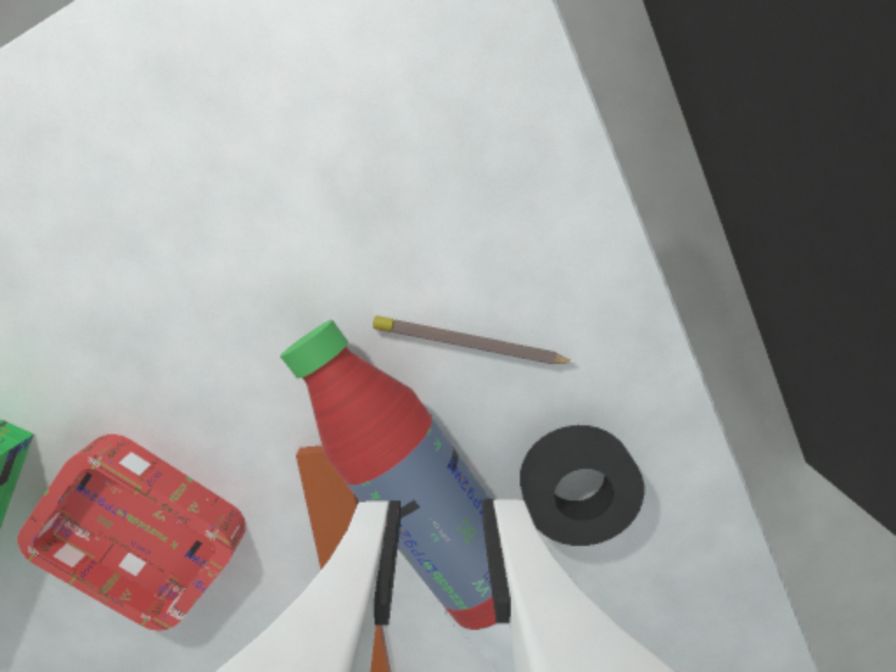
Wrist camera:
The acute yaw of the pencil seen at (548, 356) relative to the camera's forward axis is 79°.
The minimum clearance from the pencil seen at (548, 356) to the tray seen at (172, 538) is 5.5 inches.
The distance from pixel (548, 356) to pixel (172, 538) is 9.4 inches.
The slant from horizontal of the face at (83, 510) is 0°.
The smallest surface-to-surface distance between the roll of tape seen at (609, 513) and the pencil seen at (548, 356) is 1.5 inches.
